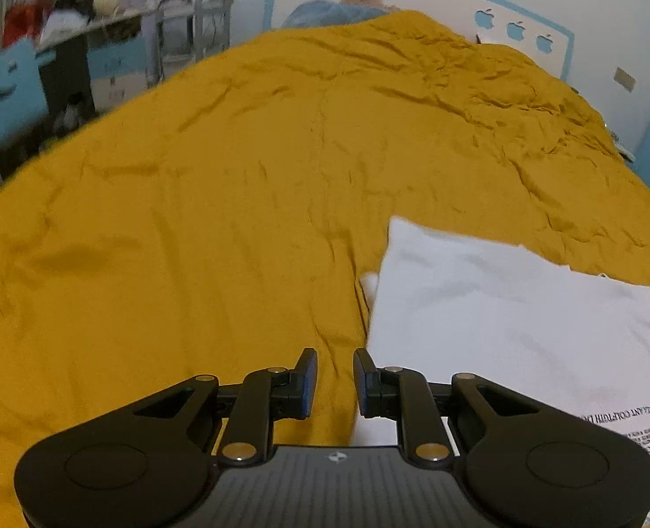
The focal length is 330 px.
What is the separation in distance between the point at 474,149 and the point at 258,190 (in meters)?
0.411

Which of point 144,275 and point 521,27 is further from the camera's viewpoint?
point 521,27

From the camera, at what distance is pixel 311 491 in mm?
49

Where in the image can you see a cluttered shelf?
[93,31]

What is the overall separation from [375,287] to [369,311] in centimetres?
2.2

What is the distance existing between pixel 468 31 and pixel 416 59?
2.045 feet

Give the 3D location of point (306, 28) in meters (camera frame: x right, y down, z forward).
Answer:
(-0.066, -0.776, 0.885)

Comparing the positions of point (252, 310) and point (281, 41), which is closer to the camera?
point (252, 310)

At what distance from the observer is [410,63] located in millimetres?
919

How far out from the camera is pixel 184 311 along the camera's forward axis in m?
0.237

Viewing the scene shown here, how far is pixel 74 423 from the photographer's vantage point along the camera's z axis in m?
0.157

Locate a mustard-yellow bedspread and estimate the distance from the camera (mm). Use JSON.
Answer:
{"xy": [202, 202], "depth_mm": 330}

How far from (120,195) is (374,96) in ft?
1.881

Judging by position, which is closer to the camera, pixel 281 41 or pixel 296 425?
pixel 296 425

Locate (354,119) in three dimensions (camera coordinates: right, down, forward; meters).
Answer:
(0.052, -0.259, 0.549)

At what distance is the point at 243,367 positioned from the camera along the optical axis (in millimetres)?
214

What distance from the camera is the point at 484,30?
3.798 feet

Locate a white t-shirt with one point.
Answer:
(511, 310)

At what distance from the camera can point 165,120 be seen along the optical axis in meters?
0.477

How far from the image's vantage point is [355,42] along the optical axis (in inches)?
34.79
